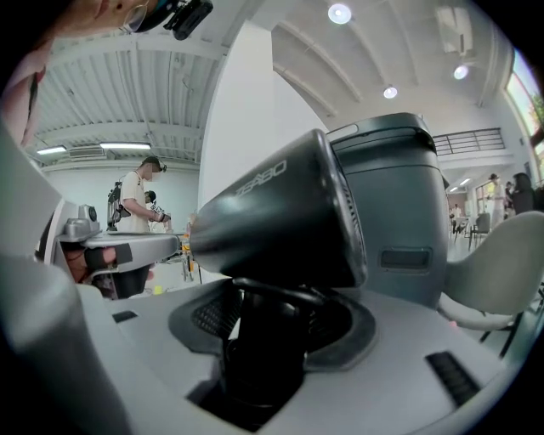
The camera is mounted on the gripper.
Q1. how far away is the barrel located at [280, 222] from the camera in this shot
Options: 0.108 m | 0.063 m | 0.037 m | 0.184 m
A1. 0.063 m

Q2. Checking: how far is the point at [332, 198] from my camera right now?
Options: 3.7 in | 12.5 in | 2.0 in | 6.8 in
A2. 2.0 in

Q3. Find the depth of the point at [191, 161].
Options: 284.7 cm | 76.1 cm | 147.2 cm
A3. 284.7 cm

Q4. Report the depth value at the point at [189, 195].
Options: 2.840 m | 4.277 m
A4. 2.840 m

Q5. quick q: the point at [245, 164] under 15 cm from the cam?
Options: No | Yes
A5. No

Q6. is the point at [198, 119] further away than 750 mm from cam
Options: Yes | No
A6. Yes

